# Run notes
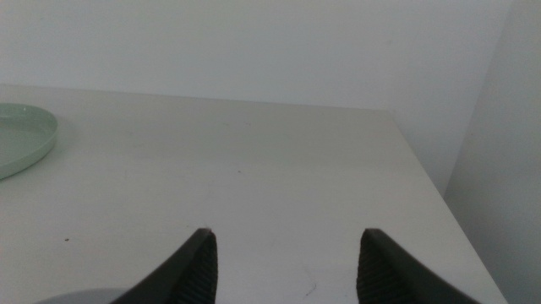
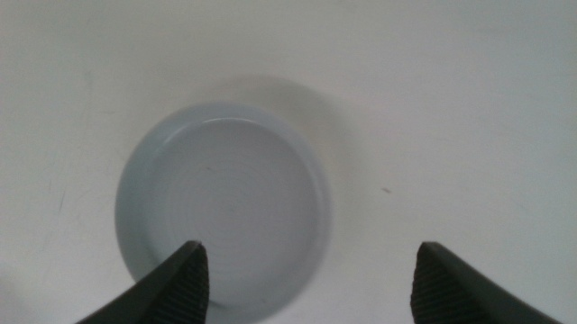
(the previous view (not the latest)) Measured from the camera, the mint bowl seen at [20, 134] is 48.3 cm away.
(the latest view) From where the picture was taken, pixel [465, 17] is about 30.9 cm away.
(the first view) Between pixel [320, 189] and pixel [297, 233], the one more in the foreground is pixel [297, 233].
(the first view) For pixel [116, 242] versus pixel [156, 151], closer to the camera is pixel [116, 242].
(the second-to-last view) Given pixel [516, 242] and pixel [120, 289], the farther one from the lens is pixel [516, 242].
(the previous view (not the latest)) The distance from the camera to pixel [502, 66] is 56.2 cm.
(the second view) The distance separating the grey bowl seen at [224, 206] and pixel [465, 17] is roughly 23.7 cm.
